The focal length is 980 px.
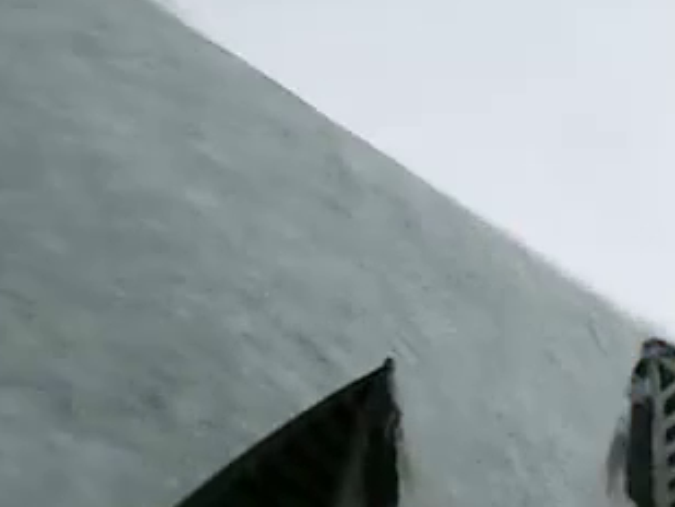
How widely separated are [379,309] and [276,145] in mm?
86

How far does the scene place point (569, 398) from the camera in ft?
1.388

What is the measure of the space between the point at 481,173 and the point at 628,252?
10.1 cm

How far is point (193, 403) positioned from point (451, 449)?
10.3cm

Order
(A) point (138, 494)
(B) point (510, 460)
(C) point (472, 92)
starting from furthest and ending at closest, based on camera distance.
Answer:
(C) point (472, 92) > (B) point (510, 460) > (A) point (138, 494)

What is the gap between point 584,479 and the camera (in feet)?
1.267

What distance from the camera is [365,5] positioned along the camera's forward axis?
17.11 inches

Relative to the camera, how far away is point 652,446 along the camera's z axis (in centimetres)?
10.5

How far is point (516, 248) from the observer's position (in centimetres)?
49.6

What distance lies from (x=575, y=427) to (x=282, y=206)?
0.155 metres

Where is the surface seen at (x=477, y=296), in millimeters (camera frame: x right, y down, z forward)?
(62, 19, 435)

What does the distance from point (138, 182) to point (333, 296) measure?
0.260 feet

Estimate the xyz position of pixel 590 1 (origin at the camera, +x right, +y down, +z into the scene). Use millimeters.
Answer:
(114, -114, 436)

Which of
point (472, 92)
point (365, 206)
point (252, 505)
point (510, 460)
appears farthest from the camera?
point (472, 92)

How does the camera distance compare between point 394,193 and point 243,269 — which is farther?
point 394,193

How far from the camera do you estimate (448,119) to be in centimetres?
47.0

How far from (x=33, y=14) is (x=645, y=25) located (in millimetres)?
261

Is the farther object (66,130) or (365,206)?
(365,206)

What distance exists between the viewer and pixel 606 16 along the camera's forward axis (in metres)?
0.441

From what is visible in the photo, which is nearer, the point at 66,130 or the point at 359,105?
the point at 66,130

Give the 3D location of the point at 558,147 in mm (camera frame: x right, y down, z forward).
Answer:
(110, -53, 481)

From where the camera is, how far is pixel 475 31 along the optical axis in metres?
0.443

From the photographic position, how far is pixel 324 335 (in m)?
0.344
